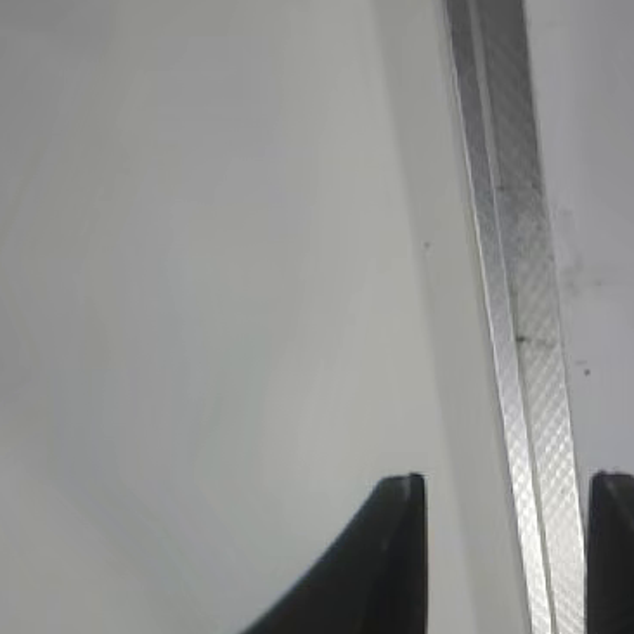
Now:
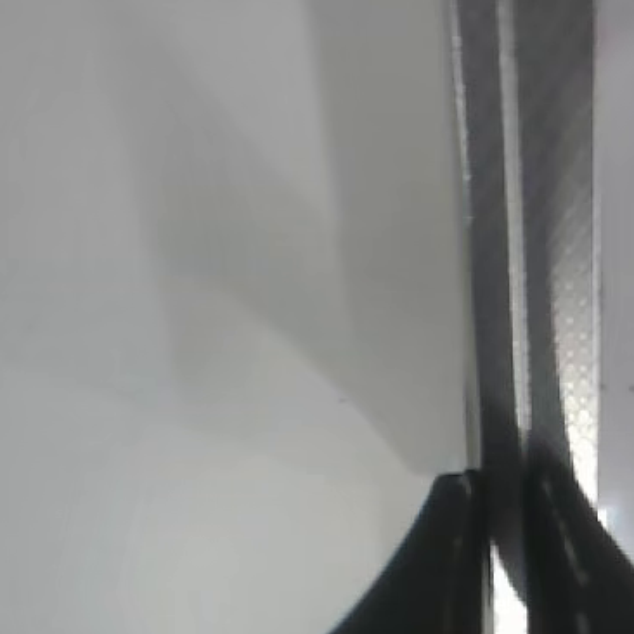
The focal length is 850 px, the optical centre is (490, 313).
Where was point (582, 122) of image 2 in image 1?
out of view
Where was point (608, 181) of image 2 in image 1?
out of view
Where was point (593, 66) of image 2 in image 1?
out of view
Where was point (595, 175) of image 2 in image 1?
out of view
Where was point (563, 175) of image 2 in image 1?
out of view
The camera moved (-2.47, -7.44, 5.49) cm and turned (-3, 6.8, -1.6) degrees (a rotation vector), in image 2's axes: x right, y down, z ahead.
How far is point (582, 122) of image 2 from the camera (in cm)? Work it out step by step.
Match in image 1: out of view, so can't triangulate
Estimated depth ~ 9.6 cm
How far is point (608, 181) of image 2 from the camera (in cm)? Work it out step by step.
Match in image 1: out of view, so can't triangulate
Estimated depth ~ 9.9 cm
